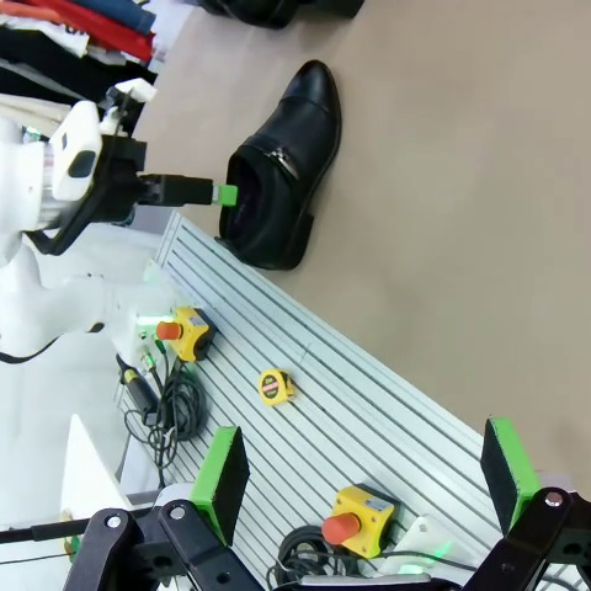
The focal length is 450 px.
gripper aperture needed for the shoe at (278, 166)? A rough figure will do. My estimate is 10 centimetres.
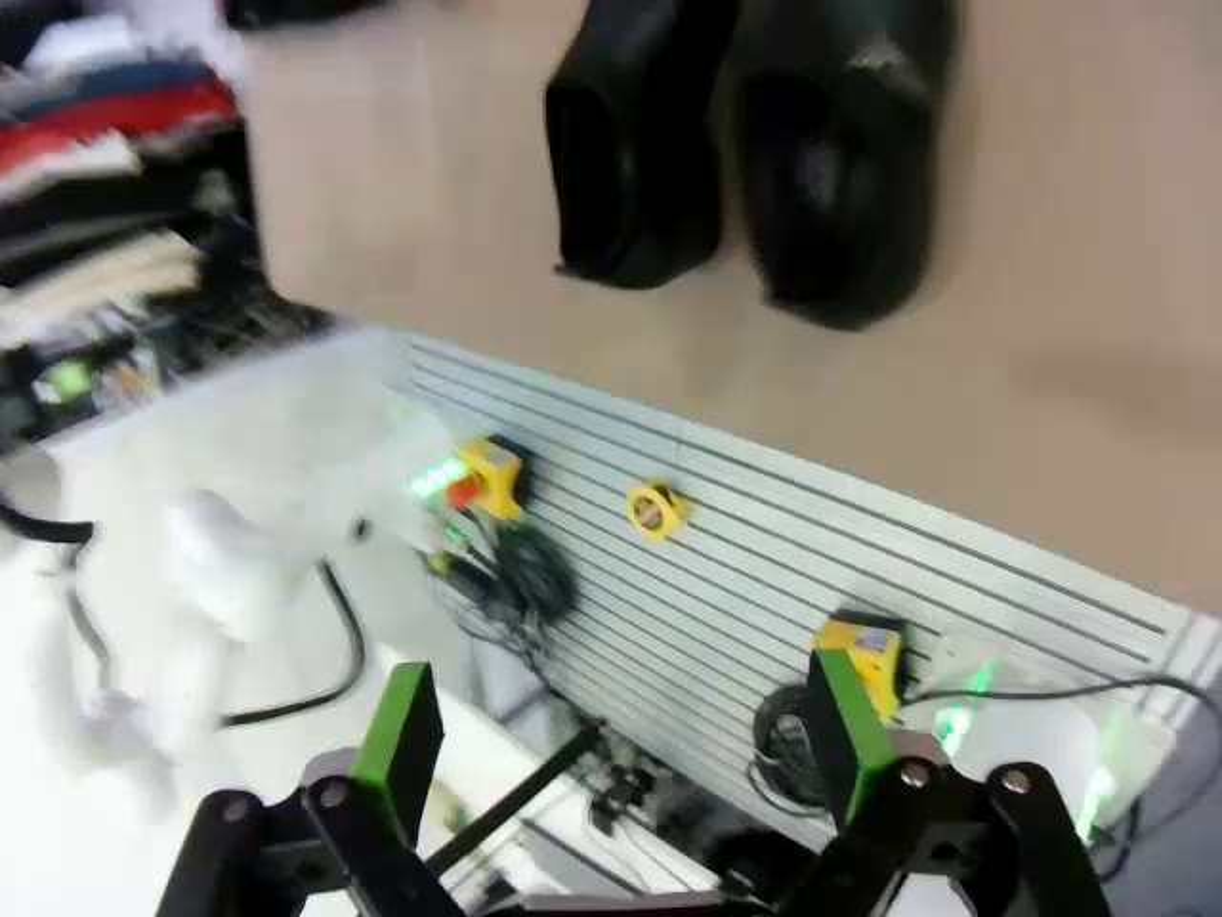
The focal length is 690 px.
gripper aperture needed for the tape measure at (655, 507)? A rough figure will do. My estimate is 6 centimetres.
